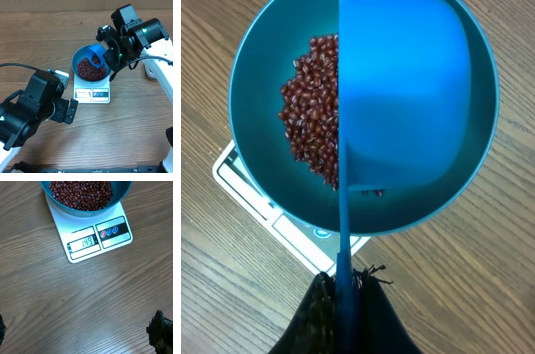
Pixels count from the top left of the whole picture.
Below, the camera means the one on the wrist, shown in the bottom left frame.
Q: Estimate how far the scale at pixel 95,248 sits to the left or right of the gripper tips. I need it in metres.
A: 0.033 m to the right, roughly.
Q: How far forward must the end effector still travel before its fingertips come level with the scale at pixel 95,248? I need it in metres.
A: That'd be 0.252 m.
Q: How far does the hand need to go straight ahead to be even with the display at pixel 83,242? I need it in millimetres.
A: It's 256 mm.
